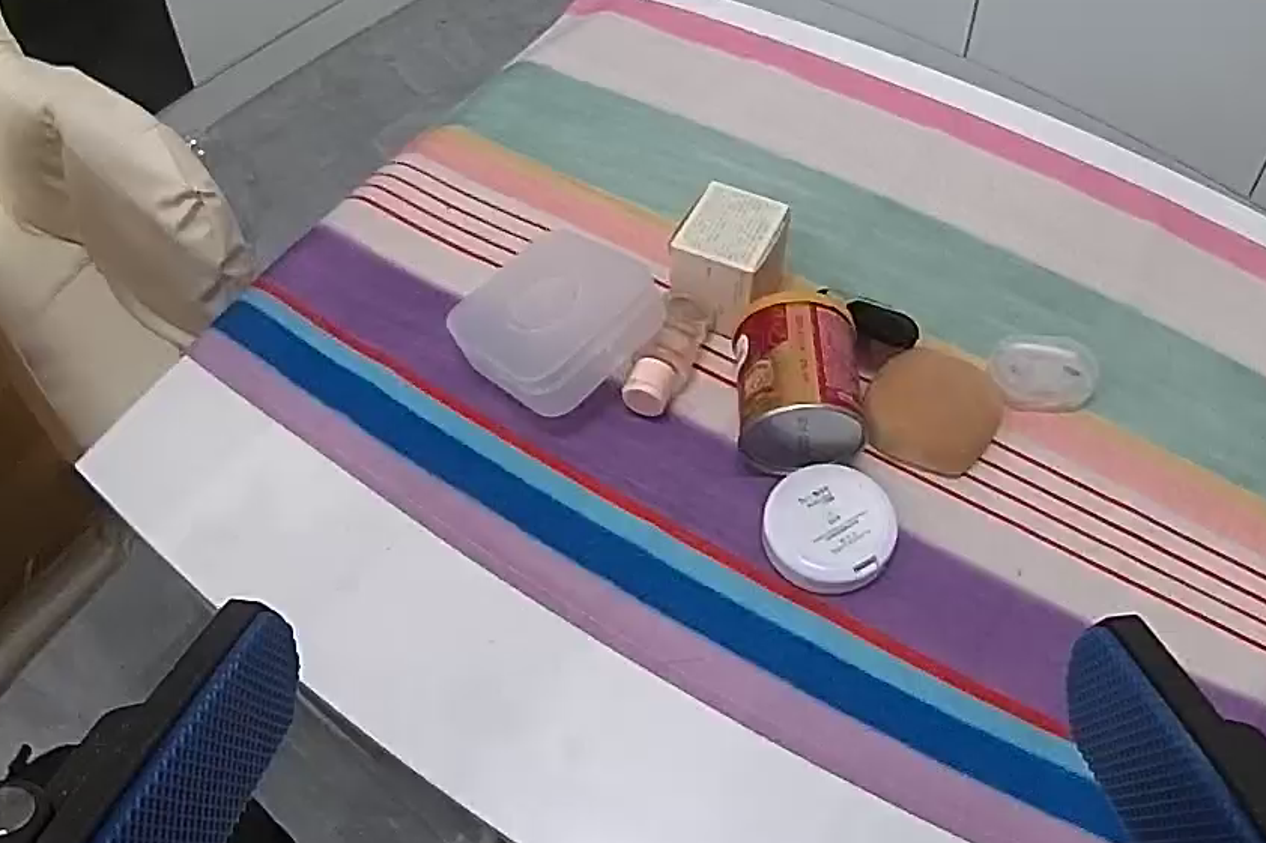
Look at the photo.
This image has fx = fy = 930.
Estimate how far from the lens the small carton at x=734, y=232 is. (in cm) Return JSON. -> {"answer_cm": 43.4}
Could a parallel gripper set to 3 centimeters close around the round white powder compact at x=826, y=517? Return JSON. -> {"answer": false}
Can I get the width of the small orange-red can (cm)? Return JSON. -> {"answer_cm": 5.1}
